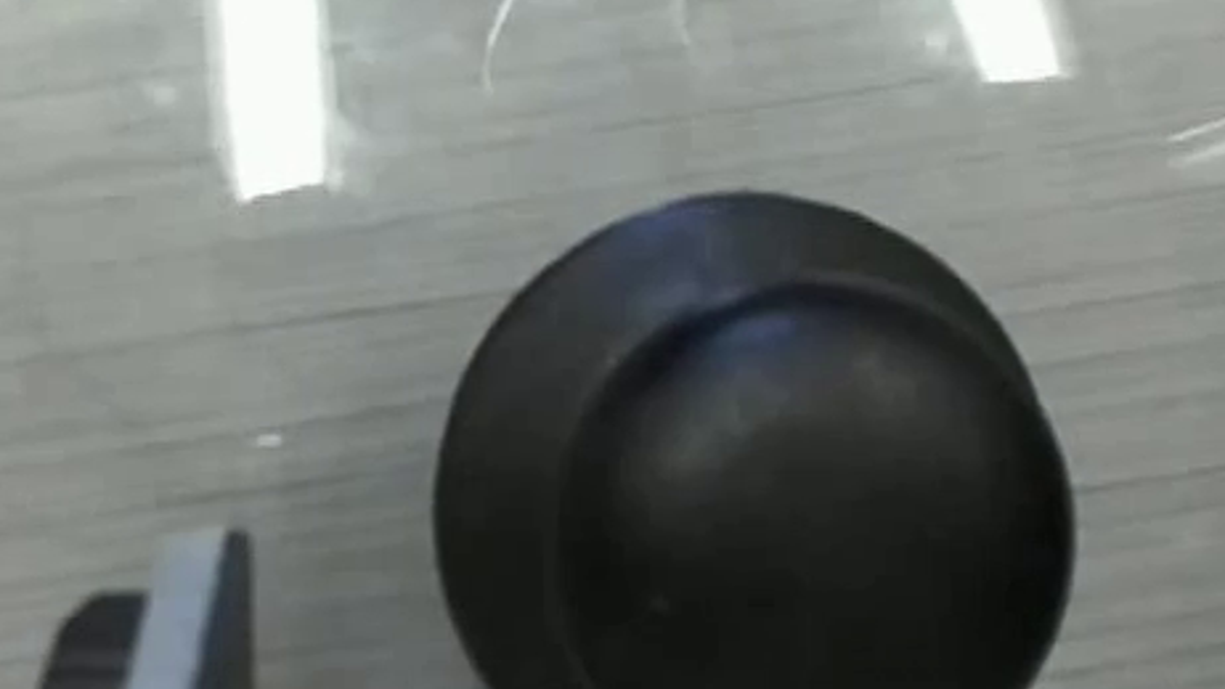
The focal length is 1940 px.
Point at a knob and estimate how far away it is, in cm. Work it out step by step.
Position in the image: (804, 520)
Edges: (435, 545), (1063, 461)
Size in the image = √((1063 - 435)² + (545 - 461)²) = 634 px
Physical size ≈ 5.8 cm
Distance = focal length × physical size / size in the image = 1940 × 5.8 / 634 = 17.7 cm
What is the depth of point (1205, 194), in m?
0.23
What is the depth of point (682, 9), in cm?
21.9
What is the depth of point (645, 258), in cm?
18.2
